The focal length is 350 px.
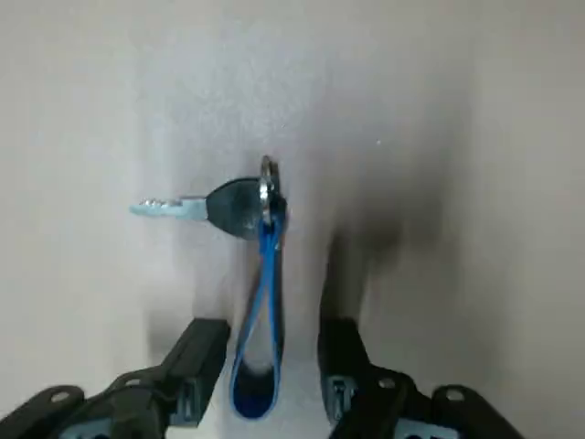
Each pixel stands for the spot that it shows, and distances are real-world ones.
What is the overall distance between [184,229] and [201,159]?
32 mm

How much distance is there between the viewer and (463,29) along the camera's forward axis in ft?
0.487

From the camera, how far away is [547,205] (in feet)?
0.524

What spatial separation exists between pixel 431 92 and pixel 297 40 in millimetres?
62

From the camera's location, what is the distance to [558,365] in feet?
0.561

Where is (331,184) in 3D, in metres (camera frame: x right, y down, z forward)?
(0.016, -0.017, 0.157)

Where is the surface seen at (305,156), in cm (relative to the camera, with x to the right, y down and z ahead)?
(0.5, -2.9, 15.5)

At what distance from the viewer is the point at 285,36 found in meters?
0.148

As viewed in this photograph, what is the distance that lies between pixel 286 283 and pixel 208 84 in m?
0.093

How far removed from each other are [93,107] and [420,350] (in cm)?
18.5

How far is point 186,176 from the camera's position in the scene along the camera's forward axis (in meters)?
0.155

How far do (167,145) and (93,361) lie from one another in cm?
10.9

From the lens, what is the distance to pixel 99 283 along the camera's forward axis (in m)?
0.162

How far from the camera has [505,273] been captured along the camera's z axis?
164mm

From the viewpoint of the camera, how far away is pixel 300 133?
15.4cm

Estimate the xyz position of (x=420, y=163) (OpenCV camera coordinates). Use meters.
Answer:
(0.056, -0.027, 0.156)

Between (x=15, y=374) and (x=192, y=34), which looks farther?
(x=15, y=374)

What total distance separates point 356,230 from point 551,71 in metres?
0.109

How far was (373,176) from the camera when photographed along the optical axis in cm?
15.6
